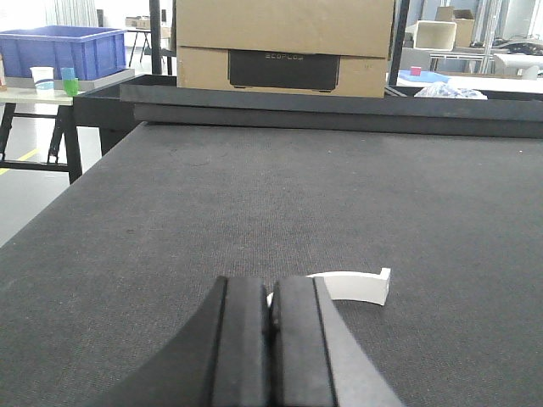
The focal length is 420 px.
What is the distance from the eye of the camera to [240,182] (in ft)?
2.037

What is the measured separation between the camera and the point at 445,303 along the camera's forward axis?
371mm

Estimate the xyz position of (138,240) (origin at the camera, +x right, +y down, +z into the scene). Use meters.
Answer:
(-0.132, 0.059, 0.451)

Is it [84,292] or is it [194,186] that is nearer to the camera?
[84,292]

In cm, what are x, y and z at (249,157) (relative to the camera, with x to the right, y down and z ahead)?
(-2.2, -5.0, 73.9)

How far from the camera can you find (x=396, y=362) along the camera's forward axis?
0.994ft

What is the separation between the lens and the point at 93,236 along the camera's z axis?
45.4 cm

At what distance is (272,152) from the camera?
2.535ft

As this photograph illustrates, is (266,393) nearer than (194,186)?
Yes

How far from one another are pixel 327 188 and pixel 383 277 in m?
0.265

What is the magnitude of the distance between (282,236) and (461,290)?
0.184 m

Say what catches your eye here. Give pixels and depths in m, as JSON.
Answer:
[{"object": "cardboard box", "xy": [283, 26], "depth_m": 0.883}, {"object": "white cup", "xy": [41, 79], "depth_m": 1.331}, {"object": "black panel", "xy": [282, 68], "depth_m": 0.909}, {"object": "green cup", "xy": [69, 84], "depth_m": 1.292}, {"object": "blue bin", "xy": [64, 46], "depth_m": 1.389}]

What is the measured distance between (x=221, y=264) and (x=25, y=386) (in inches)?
7.41

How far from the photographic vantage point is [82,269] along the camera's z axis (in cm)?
39.6

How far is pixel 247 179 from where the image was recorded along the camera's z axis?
638 mm

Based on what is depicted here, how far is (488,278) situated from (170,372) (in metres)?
0.418

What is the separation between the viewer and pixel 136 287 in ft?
1.223

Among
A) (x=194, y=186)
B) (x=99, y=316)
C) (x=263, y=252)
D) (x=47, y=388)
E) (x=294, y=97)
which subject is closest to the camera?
(x=47, y=388)
